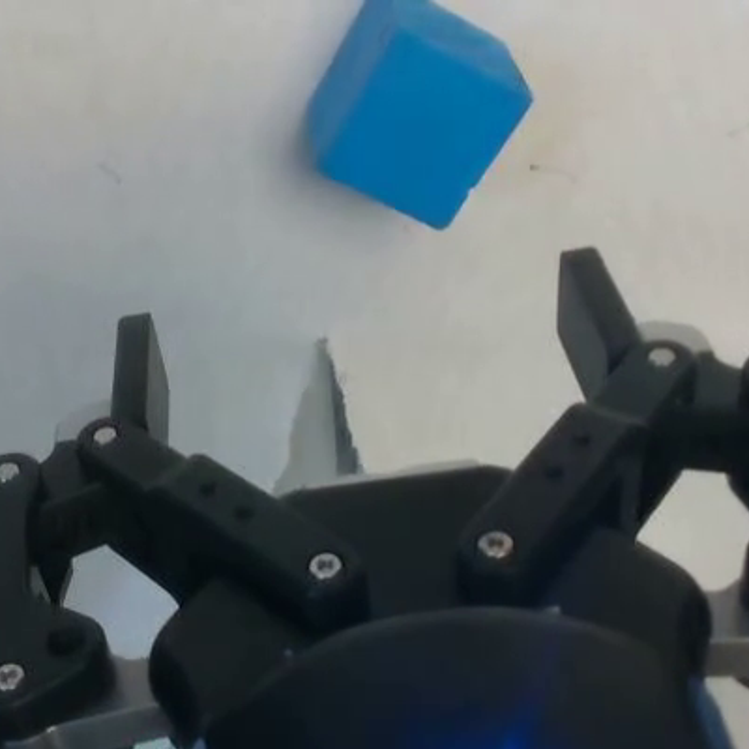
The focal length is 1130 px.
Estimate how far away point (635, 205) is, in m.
0.42
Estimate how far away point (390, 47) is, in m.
0.33
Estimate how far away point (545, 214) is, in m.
0.42
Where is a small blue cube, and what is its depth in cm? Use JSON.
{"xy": [422, 98], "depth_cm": 34.3}
